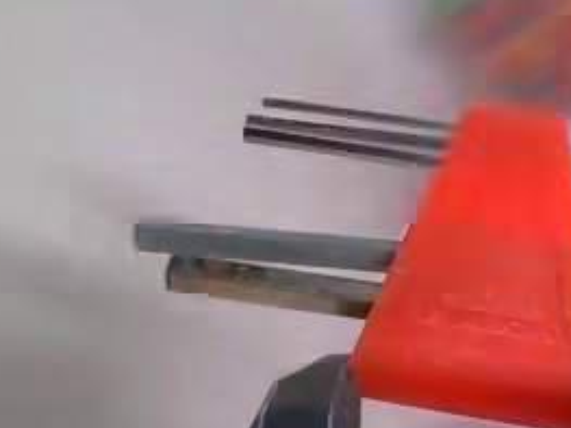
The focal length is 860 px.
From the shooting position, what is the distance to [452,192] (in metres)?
0.115

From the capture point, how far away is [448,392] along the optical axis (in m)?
0.091

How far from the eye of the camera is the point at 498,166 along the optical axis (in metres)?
0.121

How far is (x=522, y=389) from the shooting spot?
0.089 m

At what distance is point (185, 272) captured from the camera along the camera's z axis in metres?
0.134
